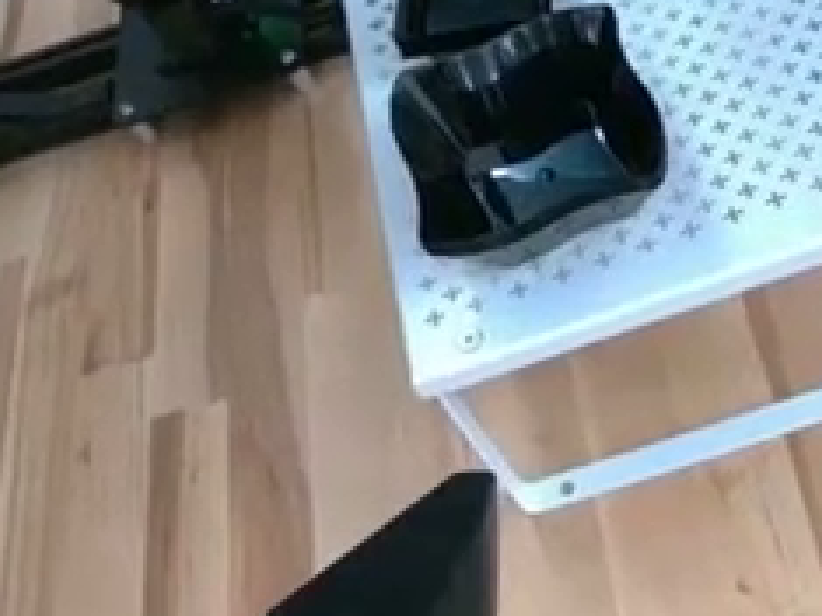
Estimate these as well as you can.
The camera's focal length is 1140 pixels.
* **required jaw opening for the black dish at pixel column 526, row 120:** 8.8 cm.
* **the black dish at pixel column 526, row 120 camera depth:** 43.1 cm.
